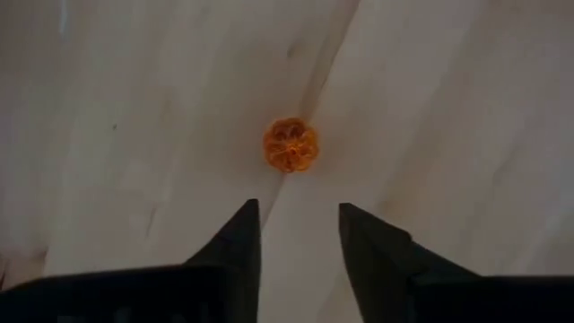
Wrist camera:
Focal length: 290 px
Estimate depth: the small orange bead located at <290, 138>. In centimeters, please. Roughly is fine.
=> about 13 cm
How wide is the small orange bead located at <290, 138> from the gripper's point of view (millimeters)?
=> about 24 mm
